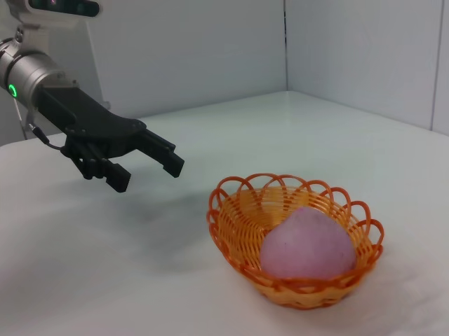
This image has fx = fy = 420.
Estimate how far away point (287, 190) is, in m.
0.41
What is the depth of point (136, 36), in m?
0.80
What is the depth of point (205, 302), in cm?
31.9
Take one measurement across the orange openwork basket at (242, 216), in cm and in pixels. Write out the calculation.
Physical size ≈ 12.2 cm
Edges: (209, 226), (378, 257)
Apparent size = √((378 − 209)² + (257 − 226)²) = 172 px
